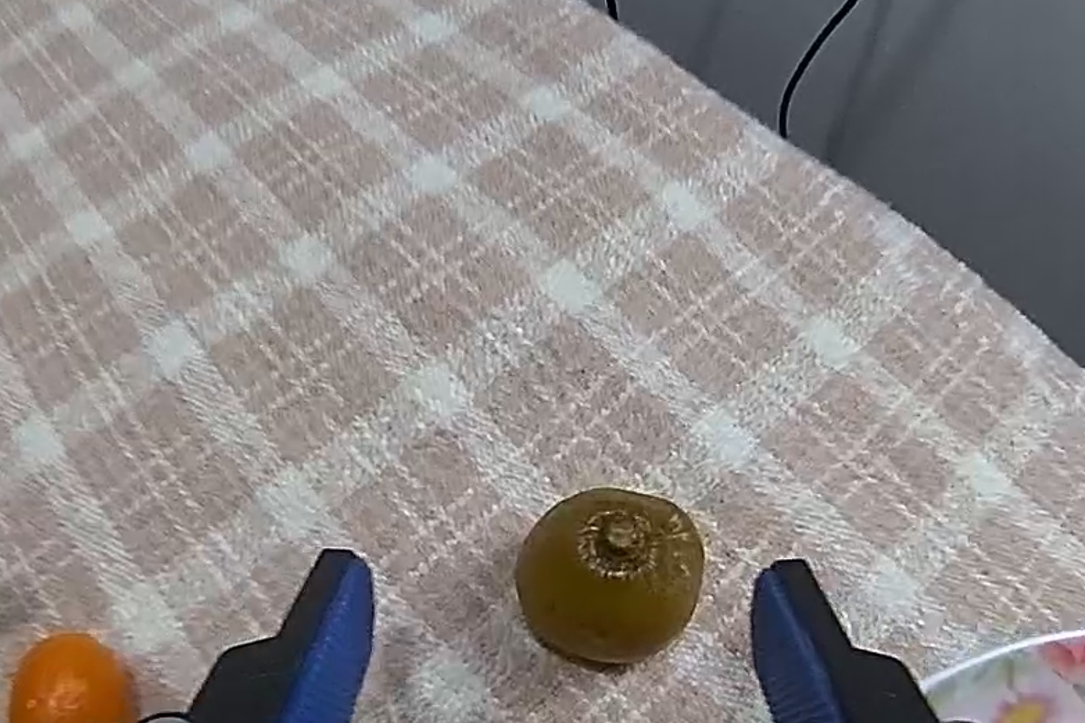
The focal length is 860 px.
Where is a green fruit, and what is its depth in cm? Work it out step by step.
Position in the image: (612, 575)
Endpoints: (517, 558), (699, 598)
Apparent size = √((699 − 517)² + (598 − 558)²) = 186 px
Physical size ≈ 3.2 cm
Depth = focal length × physical size ÷ apparent size = 860 × 3.2 ÷ 186 = 14.8 cm
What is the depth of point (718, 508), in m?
0.17
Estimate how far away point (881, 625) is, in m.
0.16
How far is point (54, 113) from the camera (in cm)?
21.7
